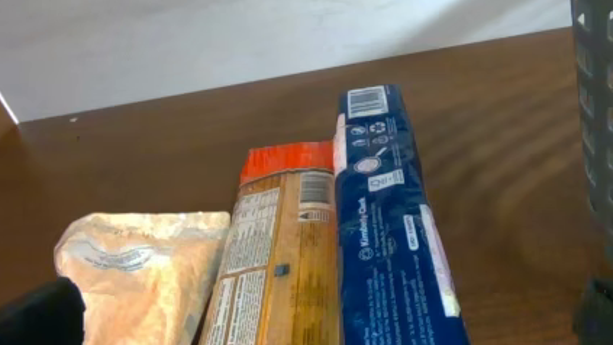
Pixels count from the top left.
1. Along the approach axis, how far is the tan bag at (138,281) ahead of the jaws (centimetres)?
16.9
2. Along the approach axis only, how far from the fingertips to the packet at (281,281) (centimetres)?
15.3
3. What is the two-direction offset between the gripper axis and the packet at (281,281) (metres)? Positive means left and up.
+0.041, -0.137
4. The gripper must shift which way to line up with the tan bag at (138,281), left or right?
left
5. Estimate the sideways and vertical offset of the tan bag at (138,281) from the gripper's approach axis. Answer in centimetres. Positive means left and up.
+14.1, -15.4
